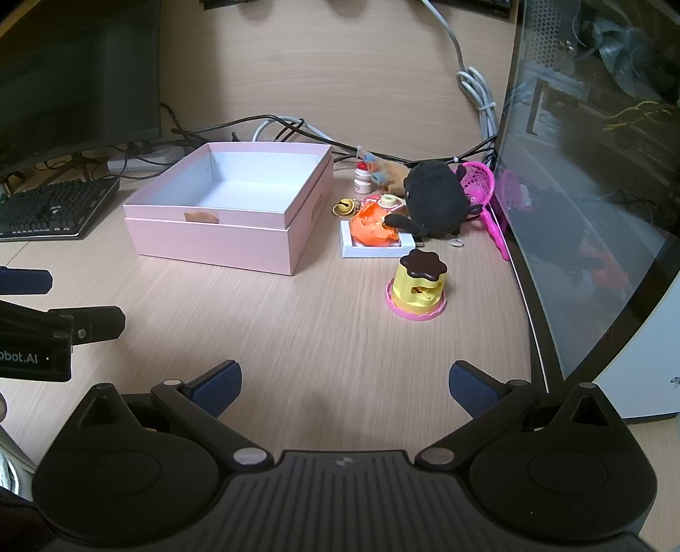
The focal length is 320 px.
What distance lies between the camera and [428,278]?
0.812 ft

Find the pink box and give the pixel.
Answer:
[237, 200]

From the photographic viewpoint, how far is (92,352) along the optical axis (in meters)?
0.22

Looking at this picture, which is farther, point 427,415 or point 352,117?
point 352,117

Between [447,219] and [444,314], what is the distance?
0.12 m

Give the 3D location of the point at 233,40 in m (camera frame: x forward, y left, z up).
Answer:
(0.404, 0.179, 0.395)

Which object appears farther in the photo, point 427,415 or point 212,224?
point 212,224

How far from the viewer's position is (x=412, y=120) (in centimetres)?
45.1

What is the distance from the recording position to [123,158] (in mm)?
512

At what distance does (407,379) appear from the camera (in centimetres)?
22.2

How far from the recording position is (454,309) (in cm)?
27.8

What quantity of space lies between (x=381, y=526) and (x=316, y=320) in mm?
227

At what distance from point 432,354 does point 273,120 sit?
405 mm

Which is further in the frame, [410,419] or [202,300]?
[202,300]

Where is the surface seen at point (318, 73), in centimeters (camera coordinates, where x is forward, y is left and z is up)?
(43.0, 3.4, 32.0)

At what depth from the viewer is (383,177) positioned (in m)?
0.40

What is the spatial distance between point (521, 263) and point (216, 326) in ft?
0.96

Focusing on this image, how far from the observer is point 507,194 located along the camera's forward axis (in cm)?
34.2
